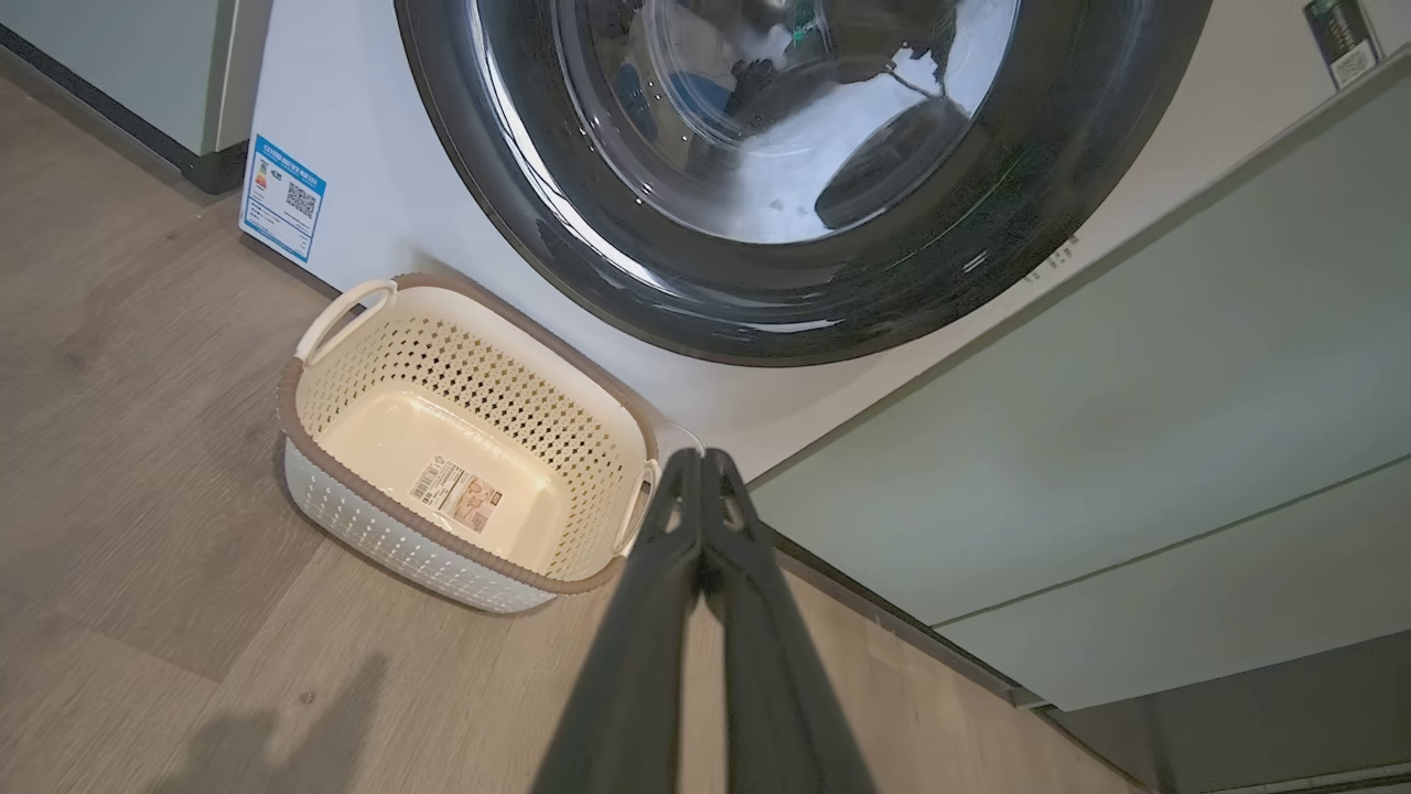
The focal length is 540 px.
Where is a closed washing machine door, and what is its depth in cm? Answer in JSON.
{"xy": [573, 271], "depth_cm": 44.3}
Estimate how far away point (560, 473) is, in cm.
60.6
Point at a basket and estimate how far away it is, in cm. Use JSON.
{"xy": [376, 538], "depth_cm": 40.9}
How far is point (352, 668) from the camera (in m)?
0.412
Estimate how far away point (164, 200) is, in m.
0.525
